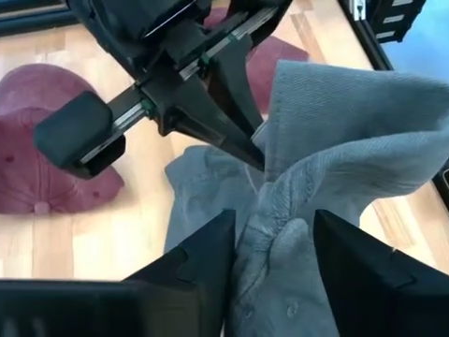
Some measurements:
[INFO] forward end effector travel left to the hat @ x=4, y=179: 221 mm
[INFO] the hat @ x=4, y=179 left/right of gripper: left
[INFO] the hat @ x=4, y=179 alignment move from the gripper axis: 286 mm left and 70 mm down
